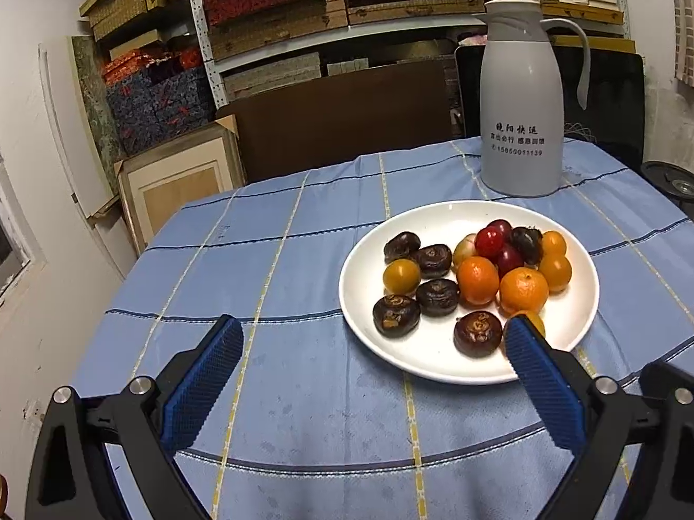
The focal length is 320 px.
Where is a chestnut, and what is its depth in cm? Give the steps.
Position in the image: (436, 296)
Endpoints: (415, 297), (459, 297)
Size in pixels = 459 - 415 = 44 px
Actual size ≈ 4.0 cm
Depth = focal length × actual size / size in pixels = 320 × 4.0 / 44 = 29.1 cm
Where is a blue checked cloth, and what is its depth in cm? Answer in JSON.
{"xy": [317, 480], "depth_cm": 18.0}
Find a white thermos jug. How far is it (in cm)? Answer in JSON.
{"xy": [521, 89], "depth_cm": 37.7}
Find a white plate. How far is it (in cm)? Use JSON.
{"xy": [428, 353], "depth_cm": 25.3}
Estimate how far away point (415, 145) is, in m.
1.214
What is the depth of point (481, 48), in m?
0.995
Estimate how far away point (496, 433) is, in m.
0.190
